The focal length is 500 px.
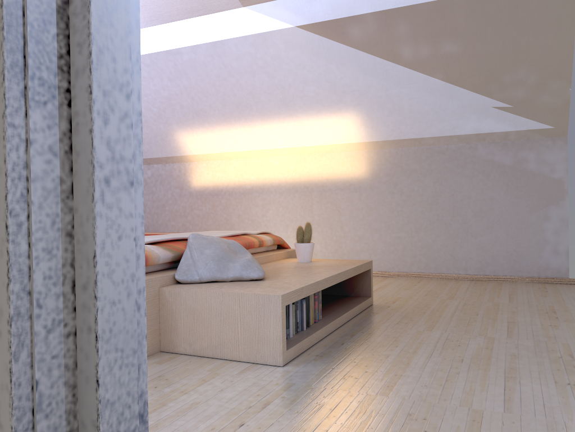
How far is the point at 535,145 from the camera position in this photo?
4281 mm

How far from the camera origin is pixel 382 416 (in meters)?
1.59

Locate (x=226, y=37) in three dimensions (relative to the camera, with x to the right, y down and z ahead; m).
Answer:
(-0.55, -1.60, 4.46)

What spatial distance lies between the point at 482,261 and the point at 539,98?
4.79 ft

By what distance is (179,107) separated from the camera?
17.1ft

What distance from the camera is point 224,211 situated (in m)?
5.58

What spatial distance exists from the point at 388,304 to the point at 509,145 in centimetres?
196

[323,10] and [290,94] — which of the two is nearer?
[323,10]

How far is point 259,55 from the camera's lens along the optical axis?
14.7 ft

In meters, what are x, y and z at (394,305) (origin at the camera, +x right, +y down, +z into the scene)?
(0.73, 0.61, 3.42)

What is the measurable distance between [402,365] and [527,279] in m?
2.71

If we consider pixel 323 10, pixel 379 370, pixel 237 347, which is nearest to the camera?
pixel 379 370

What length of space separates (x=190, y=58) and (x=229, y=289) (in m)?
3.15

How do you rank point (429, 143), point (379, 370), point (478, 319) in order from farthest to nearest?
point (429, 143) > point (478, 319) > point (379, 370)

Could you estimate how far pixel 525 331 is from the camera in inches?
104

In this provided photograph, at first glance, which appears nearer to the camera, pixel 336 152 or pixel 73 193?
pixel 73 193

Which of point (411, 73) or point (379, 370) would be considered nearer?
point (379, 370)

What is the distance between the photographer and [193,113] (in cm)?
522

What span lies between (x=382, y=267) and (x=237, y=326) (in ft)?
9.49

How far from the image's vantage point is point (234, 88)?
4830mm

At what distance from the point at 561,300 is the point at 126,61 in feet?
12.0

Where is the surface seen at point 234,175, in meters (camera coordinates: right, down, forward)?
(-0.58, -0.44, 5.52)

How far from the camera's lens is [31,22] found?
22.2 inches
